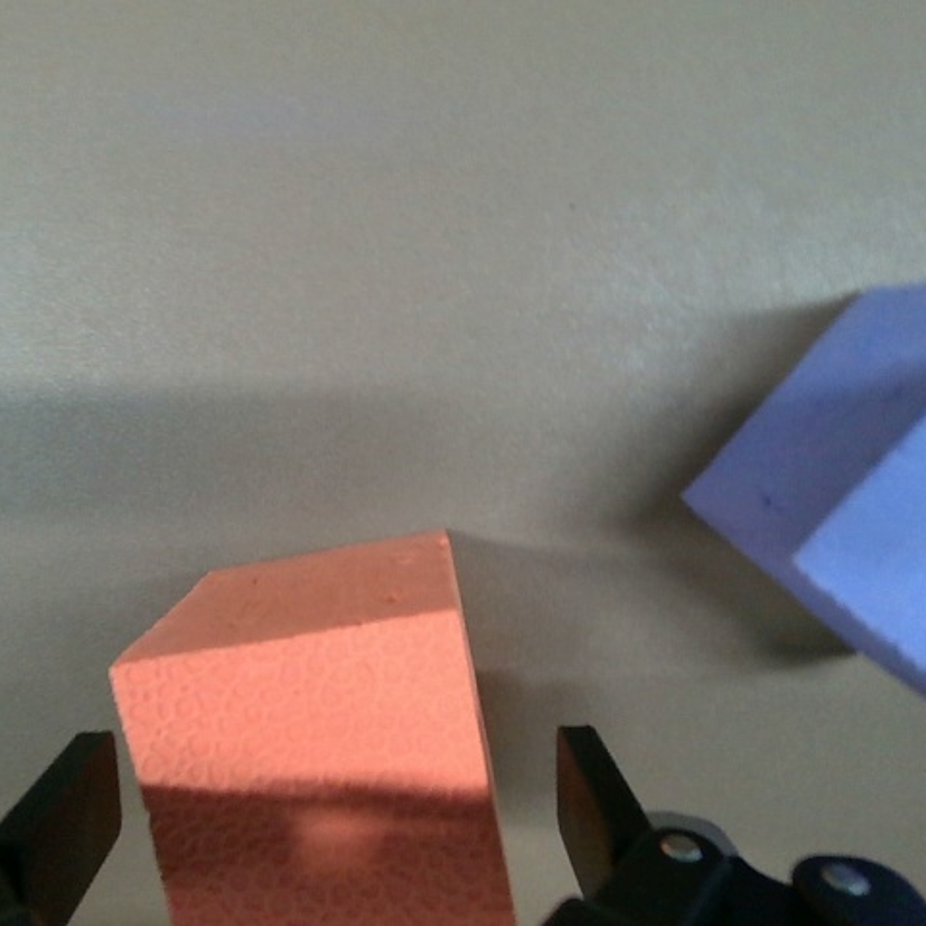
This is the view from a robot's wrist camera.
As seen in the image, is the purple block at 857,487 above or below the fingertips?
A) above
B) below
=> A)
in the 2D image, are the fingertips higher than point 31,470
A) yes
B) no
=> B)
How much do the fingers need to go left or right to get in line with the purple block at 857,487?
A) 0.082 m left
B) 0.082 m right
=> B)
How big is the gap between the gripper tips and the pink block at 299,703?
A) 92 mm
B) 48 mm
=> B)
